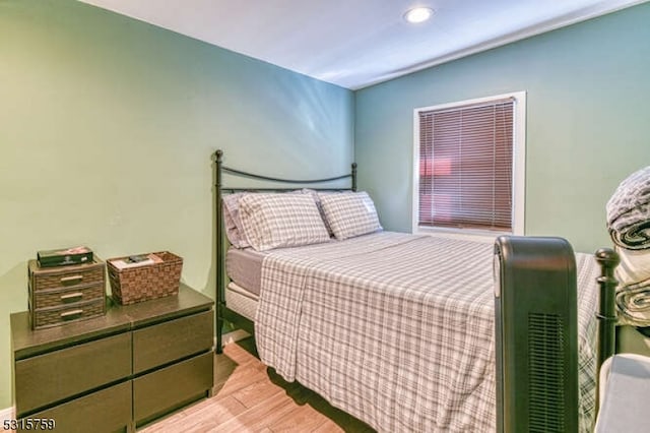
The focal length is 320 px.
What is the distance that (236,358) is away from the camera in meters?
2.33

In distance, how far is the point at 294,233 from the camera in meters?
2.34

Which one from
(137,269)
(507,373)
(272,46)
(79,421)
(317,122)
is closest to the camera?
(507,373)

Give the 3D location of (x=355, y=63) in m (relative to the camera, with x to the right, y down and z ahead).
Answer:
(0.27, -1.34, 2.82)

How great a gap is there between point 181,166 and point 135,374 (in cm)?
134

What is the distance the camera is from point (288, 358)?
177cm

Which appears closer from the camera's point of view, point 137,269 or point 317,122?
point 137,269

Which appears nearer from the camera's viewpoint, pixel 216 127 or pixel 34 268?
pixel 34 268

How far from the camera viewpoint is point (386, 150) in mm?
3344

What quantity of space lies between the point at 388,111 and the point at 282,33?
1431 millimetres

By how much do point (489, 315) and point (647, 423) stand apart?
1.74 feet

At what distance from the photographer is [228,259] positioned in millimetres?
2408

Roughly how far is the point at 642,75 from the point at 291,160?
251 cm

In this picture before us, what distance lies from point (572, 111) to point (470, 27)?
0.91 m

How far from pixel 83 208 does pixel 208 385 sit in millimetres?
1260

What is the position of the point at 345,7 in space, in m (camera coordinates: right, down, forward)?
(0.13, -1.26, 1.94)

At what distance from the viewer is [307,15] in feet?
6.65

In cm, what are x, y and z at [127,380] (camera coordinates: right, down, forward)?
(-95, 79, 155)

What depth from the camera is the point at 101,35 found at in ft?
6.35

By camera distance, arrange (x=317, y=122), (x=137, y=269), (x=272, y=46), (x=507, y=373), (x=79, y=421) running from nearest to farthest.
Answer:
(x=507, y=373), (x=79, y=421), (x=137, y=269), (x=272, y=46), (x=317, y=122)

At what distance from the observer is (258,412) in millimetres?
1744

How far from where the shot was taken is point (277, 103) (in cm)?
285
